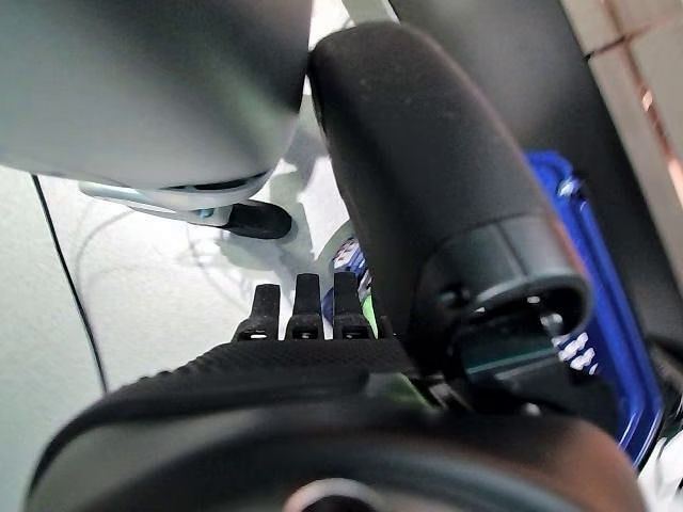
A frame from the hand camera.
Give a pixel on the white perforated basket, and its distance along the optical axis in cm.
I don't see the white perforated basket anywhere in the frame.

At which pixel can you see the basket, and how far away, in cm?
[600, 321], 37 centimetres

